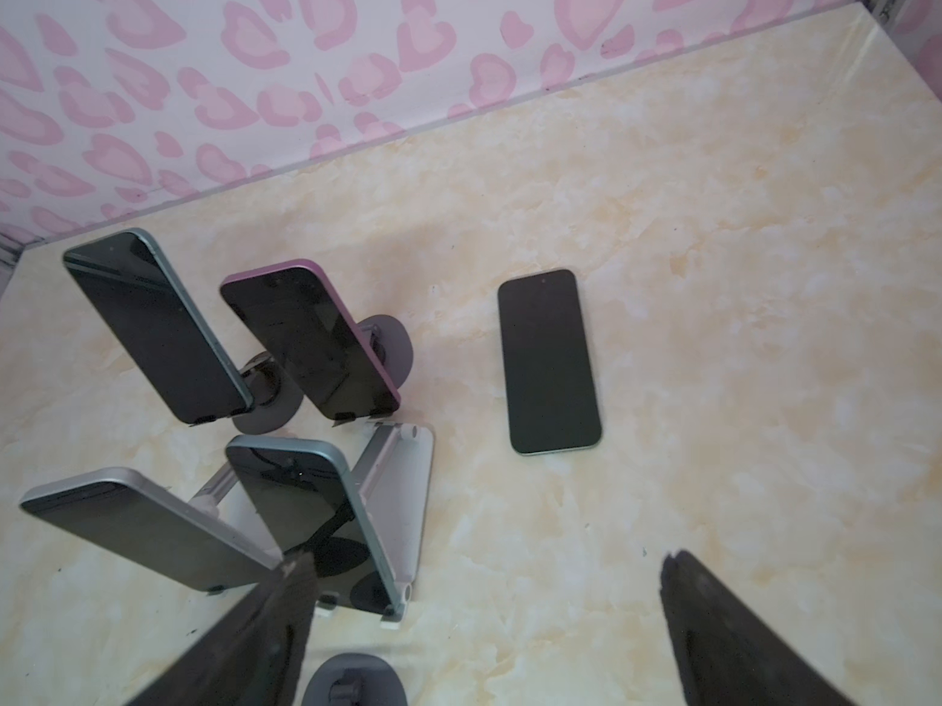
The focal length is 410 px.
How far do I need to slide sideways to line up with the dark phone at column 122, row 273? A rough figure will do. Left: 249 millimeters.
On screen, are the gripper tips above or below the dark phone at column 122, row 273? Below.
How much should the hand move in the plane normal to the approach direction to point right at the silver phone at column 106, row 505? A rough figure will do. Left: 209 millimeters; down: 90 millimeters.
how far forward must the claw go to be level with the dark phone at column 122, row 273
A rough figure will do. About 215 millimeters.
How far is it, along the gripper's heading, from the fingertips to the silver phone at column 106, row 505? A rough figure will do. About 106 millimeters.
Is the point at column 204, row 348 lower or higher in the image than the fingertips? Higher.
